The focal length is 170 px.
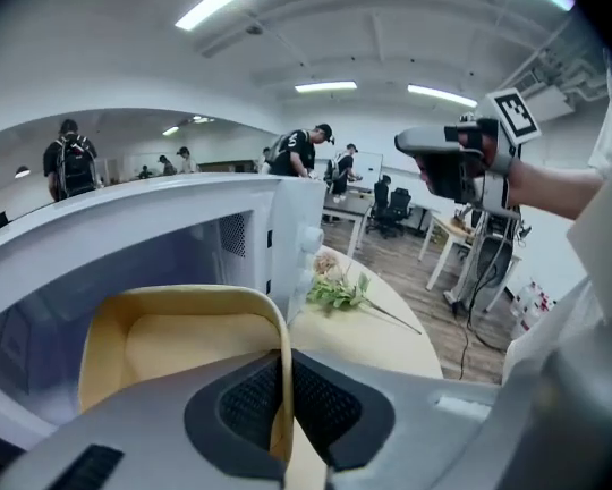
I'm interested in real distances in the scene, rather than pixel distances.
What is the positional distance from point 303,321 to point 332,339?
7.0 cm

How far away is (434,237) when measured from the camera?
4.018m

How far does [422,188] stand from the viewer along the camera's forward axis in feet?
13.227

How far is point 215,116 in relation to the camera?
9.263ft

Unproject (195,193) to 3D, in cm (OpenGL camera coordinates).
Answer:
(-8.3, 4.1, -11.3)

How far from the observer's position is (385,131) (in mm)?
3834

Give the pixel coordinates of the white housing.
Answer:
(150, 243)

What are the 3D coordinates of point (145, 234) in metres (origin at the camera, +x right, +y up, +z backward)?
(-0.108, 0.010, -0.088)

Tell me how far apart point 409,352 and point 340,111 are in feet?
17.582

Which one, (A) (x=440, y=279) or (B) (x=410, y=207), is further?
(B) (x=410, y=207)

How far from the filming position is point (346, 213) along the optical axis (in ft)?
4.980

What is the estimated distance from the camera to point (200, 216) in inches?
4.79

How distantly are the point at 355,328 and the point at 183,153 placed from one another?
15.143 feet

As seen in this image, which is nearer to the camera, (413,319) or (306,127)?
(413,319)

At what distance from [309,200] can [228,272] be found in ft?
0.497

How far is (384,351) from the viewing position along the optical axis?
0.913 feet

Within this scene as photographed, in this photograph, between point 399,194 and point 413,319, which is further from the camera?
point 399,194

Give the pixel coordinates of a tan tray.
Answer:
[178, 344]

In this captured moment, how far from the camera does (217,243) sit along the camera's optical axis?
222mm
